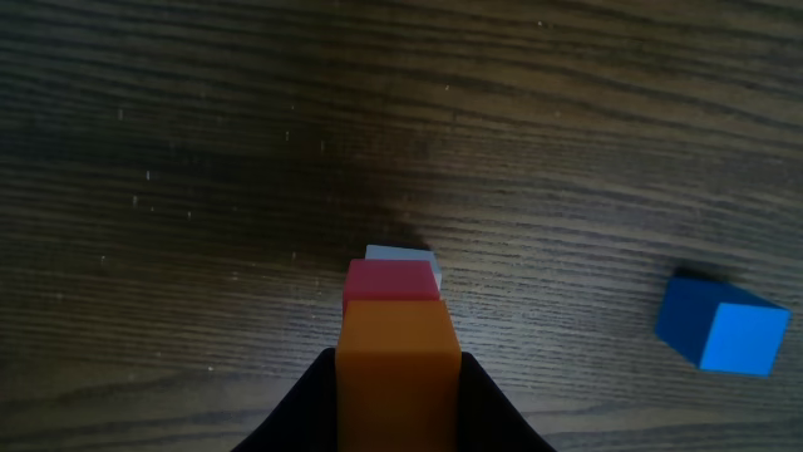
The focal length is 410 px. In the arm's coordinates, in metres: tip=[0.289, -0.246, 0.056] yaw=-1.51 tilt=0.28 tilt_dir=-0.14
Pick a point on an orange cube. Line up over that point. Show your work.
Orange cube: at (400, 376)
Where the gripper would land: (394, 376)
Offset right in the picture ~ 0.000 m
Offset up in the picture ~ 0.009 m
Picture right, in the arm's axes = (cos(yaw), sin(yaw)) = (cos(-1.51), sin(-1.51)) = (0.061, -0.998)
Picture up, in the arm's axes = (-sin(yaw), cos(yaw)) = (0.998, 0.061)
Move = offset right * picture right + offset up * picture up = 0.000 * (0.061, -0.998) + 0.009 * (0.998, 0.061) = (0.009, 0.001) m
Target = tip + move = (0.289, -0.246) + (0.009, 0.001) = (0.298, -0.245) m
Length of the move = sqrt(0.009**2 + 0.001**2) = 0.009 m
Lined up to begin with (within 0.02 m)? 0.009 < 0.02, so yes
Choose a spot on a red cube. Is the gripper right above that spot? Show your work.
Red cube: at (392, 281)
Where the gripper would land: (394, 376)
Offset right in the picture ~ -0.001 m
Offset up in the picture ~ 0.017 m
Picture right, in the arm's axes = (cos(yaw), sin(yaw)) = (cos(-1.51), sin(-1.51)) = (0.061, -0.998)
Picture up, in the arm's axes = (-sin(yaw), cos(yaw)) = (0.998, 0.061)
Move = offset right * picture right + offset up * picture up = -0.001 * (0.061, -0.998) + 0.017 * (0.998, 0.061) = (0.017, 0.002) m
Target = tip + move = (0.289, -0.246) + (0.017, 0.002) = (0.306, -0.244) m
Length of the move = sqrt(0.017**2 + 0.002**2) = 0.017 m
Lined up (within 0.02 m)? 0.017 < 0.02, so yes
